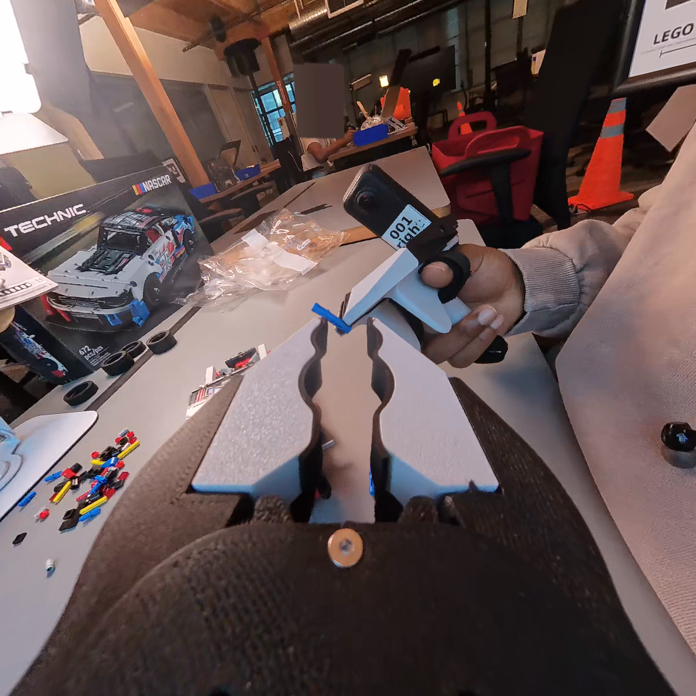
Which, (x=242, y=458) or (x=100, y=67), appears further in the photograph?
(x=100, y=67)

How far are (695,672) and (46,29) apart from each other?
87.8cm

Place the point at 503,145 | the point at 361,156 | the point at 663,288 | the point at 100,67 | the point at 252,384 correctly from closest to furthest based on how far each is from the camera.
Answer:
the point at 252,384
the point at 663,288
the point at 503,145
the point at 361,156
the point at 100,67

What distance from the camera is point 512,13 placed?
4550 millimetres

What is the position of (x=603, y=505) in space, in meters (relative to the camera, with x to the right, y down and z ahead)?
(0.157, 0.097, 0.179)

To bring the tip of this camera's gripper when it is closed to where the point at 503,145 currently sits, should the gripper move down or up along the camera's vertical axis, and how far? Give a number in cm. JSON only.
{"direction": "up", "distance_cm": 61.1}

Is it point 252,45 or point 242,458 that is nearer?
point 242,458

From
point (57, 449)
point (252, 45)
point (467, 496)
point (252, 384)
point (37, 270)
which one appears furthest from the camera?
point (252, 45)

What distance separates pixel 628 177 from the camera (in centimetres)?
227.7

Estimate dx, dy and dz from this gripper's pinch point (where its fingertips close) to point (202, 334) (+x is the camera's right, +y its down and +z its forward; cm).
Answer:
(-26.5, -1.1, 38.1)

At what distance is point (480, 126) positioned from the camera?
196.7cm

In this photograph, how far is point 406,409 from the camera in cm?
8.3

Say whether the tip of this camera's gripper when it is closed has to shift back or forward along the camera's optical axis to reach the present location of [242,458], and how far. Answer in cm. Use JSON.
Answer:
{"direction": "back", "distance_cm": 8.3}

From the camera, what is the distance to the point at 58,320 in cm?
48.2

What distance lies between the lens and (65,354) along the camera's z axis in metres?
0.499

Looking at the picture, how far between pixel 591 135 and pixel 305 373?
429.1 cm

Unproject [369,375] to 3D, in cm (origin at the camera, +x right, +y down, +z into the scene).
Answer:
(2.5, 3.1, 33.0)

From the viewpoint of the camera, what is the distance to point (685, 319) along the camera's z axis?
6.26 inches

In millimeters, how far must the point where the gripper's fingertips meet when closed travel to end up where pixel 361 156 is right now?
2940

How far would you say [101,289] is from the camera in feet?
1.752

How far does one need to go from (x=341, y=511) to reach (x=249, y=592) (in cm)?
19.6

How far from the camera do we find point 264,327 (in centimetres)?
48.8

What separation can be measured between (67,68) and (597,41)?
1.159 m

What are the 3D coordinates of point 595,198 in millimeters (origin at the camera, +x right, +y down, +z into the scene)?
(1711, -1036, 2019)

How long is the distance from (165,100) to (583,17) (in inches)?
166.14

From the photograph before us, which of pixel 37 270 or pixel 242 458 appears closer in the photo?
pixel 242 458

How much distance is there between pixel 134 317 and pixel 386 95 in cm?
285.1
